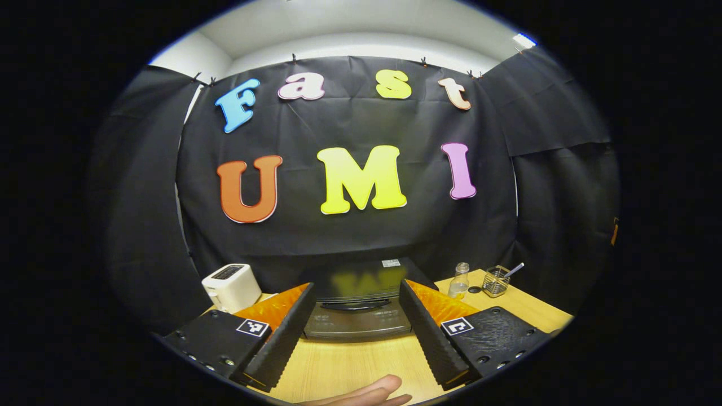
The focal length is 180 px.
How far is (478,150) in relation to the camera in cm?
70.1

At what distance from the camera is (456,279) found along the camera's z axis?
0.388 m

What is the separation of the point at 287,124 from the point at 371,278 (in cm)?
70.0

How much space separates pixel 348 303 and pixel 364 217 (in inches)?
15.57

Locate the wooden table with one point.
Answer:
(350, 366)

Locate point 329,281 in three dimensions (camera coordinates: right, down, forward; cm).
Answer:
(-6.6, 19.3, 38.0)

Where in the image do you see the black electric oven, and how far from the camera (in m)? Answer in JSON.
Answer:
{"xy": [361, 279], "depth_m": 0.383}

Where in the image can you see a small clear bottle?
[461, 280]

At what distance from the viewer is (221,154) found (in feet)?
1.884

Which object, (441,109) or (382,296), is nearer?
(382,296)

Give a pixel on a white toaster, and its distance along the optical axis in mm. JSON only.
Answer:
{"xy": [231, 286], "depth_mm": 376}

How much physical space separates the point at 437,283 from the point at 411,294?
2.014ft

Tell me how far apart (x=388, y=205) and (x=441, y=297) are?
563 millimetres

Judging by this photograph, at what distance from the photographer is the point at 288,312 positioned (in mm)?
88

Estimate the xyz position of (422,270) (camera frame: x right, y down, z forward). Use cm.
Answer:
(26.2, 29.5, 66.9)

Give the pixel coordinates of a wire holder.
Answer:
(496, 282)

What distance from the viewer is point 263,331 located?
5.6 cm

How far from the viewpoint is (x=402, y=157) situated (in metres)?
0.676

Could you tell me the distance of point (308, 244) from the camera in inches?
24.45

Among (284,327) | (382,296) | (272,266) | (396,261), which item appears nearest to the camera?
(284,327)

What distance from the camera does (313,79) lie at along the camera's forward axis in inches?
25.05

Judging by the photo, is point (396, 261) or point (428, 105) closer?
point (396, 261)
